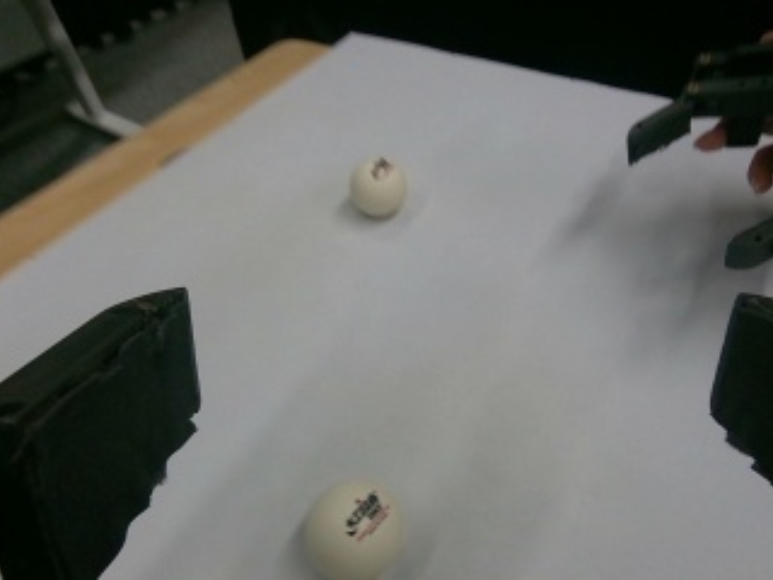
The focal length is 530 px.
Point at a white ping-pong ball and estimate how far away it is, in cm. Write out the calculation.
Position in the image: (378, 177)
Endpoints: (379, 158), (379, 216)
Size in the image = 216 - 158 = 58 px
Physical size ≈ 3.9 cm
Distance from the camera = focal length · physical size / size in the image = 530 · 3.9 / 58 = 35.6 cm
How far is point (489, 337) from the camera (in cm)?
30.4
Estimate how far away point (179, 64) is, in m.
1.92
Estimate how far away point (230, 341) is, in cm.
30.8
